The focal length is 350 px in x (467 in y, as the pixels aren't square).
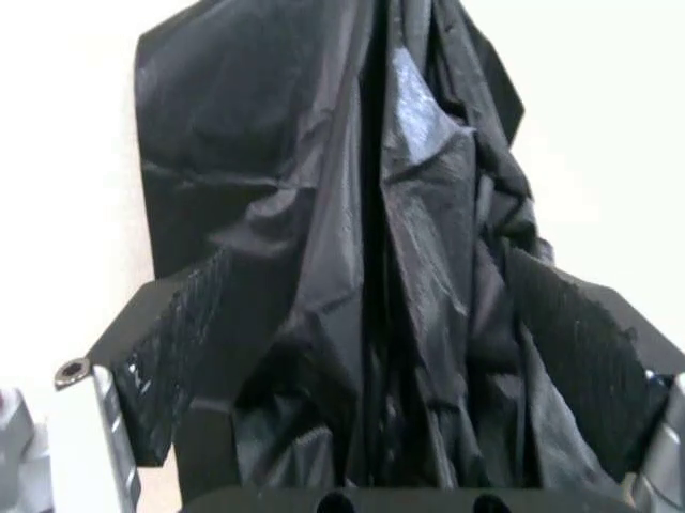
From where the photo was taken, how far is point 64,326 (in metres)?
0.237

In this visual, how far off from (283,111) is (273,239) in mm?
58

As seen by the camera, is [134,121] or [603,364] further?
[134,121]

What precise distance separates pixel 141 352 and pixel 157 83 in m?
0.156

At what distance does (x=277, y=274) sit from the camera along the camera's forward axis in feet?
0.716

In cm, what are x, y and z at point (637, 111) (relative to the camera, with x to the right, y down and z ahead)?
(33.7, -12.8, 39.1)

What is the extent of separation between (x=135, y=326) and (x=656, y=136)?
56.7 cm

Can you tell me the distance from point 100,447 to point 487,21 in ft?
1.049

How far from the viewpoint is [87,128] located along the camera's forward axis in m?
0.202

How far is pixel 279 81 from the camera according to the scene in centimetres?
20.0

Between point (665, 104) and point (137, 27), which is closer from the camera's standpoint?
point (137, 27)

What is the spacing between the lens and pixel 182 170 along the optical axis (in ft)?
0.661

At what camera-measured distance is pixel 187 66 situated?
0.625 feet

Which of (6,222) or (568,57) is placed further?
(568,57)

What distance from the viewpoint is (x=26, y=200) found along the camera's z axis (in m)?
0.203

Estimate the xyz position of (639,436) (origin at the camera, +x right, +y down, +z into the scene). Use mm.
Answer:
(64, 28, 74)

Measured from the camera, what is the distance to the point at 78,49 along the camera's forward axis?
7.37 inches

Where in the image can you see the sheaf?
(364, 266)
